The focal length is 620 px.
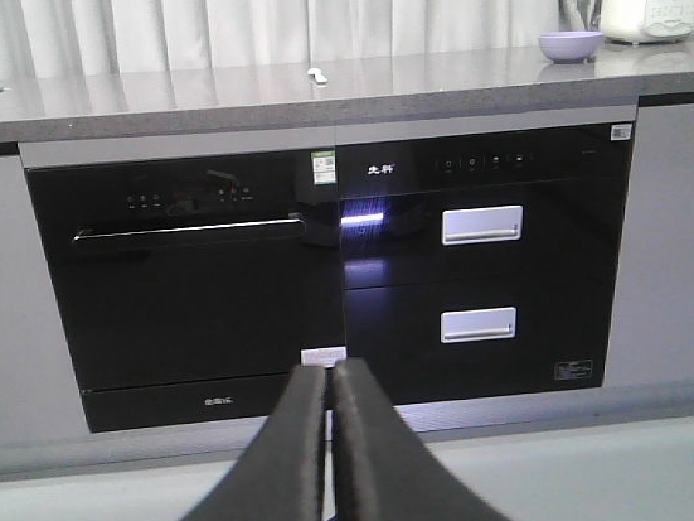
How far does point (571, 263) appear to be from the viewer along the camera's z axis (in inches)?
53.73

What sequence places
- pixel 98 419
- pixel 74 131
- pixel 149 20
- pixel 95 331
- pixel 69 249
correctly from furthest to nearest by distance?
1. pixel 149 20
2. pixel 98 419
3. pixel 95 331
4. pixel 69 249
5. pixel 74 131

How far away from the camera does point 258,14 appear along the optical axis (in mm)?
1690

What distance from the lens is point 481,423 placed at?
5.077ft

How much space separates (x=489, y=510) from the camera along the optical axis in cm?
7.1

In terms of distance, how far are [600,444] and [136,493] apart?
1065mm

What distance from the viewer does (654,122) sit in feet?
4.173

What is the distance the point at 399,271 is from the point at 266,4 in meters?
0.852

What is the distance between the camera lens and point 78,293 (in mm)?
1265

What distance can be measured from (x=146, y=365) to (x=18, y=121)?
554 mm

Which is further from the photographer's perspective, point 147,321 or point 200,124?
point 147,321

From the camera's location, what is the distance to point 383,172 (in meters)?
1.234

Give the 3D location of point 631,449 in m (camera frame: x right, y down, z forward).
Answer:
(0.656, 0.436, 1.508)

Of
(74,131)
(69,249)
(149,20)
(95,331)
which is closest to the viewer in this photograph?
(74,131)

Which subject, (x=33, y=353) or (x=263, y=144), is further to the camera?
(x=33, y=353)

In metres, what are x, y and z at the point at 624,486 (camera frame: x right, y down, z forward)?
(0.599, 0.488, 1.415)

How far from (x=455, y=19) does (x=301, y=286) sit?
921 millimetres

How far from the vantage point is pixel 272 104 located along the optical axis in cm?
115.2

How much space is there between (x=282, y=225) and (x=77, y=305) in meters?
0.454

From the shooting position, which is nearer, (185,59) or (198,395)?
(198,395)

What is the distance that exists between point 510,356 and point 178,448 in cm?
79.0

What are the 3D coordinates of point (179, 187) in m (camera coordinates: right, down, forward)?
(-0.324, -0.141, 1.208)

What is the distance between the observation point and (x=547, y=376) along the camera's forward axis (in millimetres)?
1482
